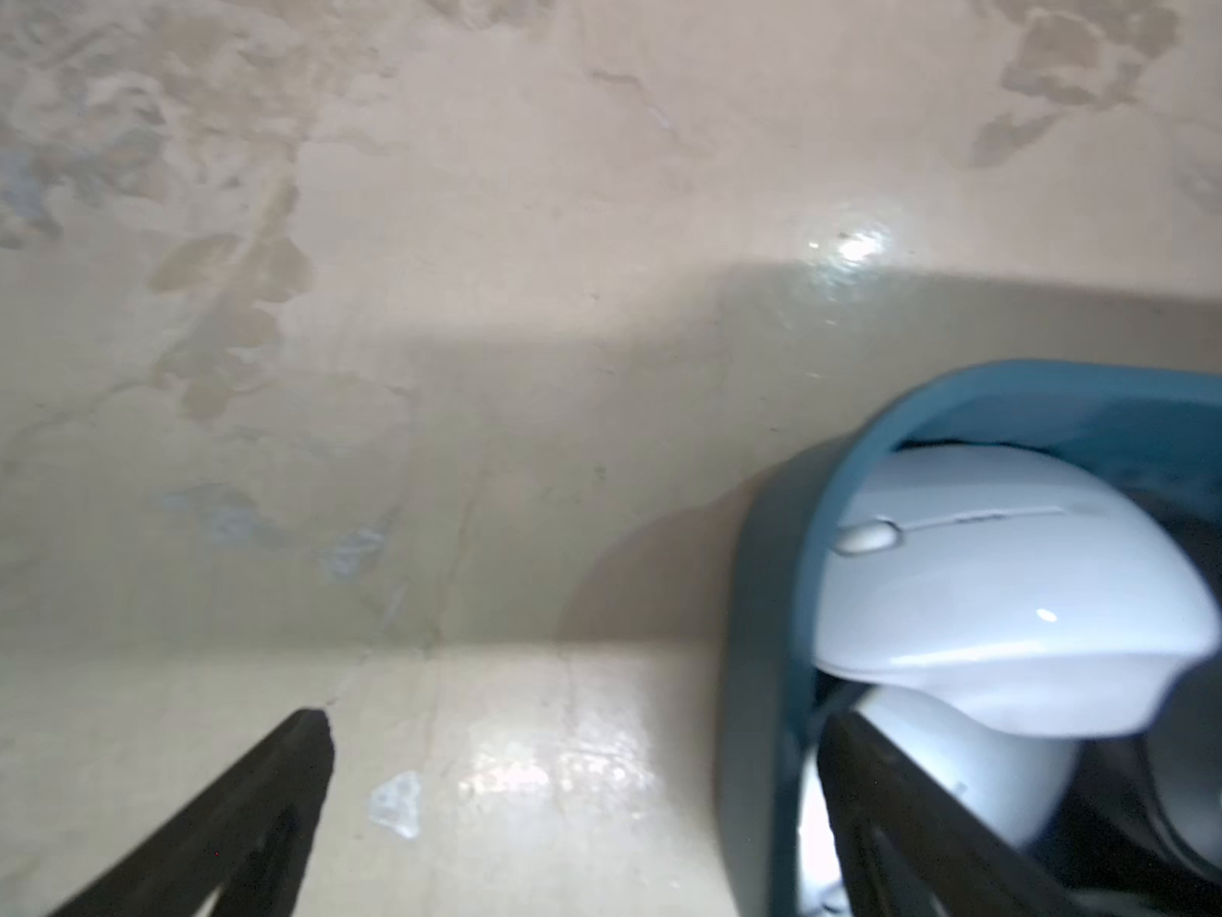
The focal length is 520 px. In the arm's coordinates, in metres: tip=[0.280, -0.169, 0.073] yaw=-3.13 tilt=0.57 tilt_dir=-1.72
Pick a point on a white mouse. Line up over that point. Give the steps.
White mouse: at (1013, 595)
Spot straight below the gripper: (563, 644)
Error right in the image ≈ 0.088 m
Error up in the image ≈ 0.022 m
Image right, in the arm's axes = (cos(yaw), sin(yaw)) = (cos(-3.13), sin(-3.13)) = (-1.000, -0.012)
Image up, in the arm's axes = (-sin(yaw), cos(yaw)) = (0.012, -1.000)
Move = error right × image right + error up × image up = 0.088 × (-1.000, -0.012) + 0.022 × (0.012, -1.000) = (-0.088, -0.023) m
Target = tip + move = (0.280, -0.169) + (-0.088, -0.023) = (0.192, -0.192) m
Length of the move = √((-0.088)² + (-0.023)²) = 0.091 m
Lined up before moving (within 0.02 m)? 0.091 ≥ 0.02, so no
